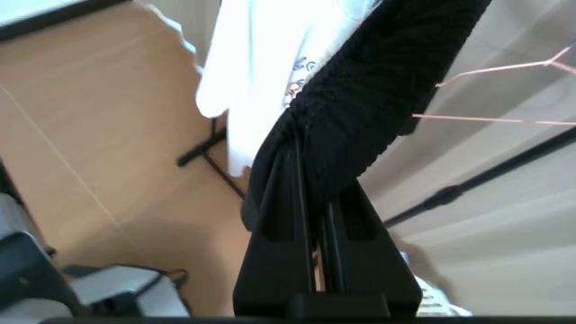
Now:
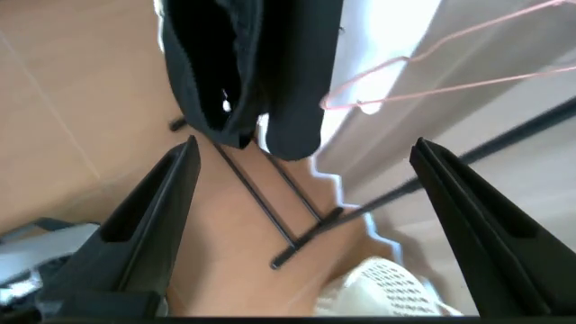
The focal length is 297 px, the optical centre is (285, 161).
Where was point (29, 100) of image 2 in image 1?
[34, 147]
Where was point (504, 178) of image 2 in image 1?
[501, 186]
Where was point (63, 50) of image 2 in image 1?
[64, 96]
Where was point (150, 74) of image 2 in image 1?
[152, 112]
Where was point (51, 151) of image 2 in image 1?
[61, 197]
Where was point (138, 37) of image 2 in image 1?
[136, 77]
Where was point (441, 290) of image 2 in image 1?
[449, 293]
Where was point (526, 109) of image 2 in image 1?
[516, 129]
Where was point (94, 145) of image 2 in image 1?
[103, 186]
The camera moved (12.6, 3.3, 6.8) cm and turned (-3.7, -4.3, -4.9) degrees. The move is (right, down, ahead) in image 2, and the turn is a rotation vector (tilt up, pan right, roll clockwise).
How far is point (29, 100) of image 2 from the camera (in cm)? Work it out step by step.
Same point in image 1: (34, 147)
Lens distortion: small
Corrected for the turn = (34, 147) rotated by (3.7, 4.3, 4.9) degrees = (71, 110)
Parallax in x = 71 − 29 = 42 px
Pixels from centre = 71 − 285 = -214 px
Depth = (focal length × move right − pixels from centre × move ahead) / parallax = (297 × 12.6 − (-214) × 6.8) / 42 = (3742.2 − (-1455.2)) / 42 = 5197.4 / 42 = 123.7 cm
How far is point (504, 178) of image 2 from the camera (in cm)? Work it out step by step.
Same point in image 1: (501, 186)
Lens distortion: small
Corrected for the turn = (501, 186) rotated by (3.7, 4.3, 4.9) degrees = (533, 188)
Parallax in x = 533 − 504 = 29 px
Pixels from centre = 533 − 285 = 248 px
Depth = (focal length × move right − pixels from centre × move ahead) / parallax = (297 × 12.6 − 248 × 6.8) / 29 = (3742.2 − 1686.4) / 29 = 2055.8 / 29 = 70.9 cm
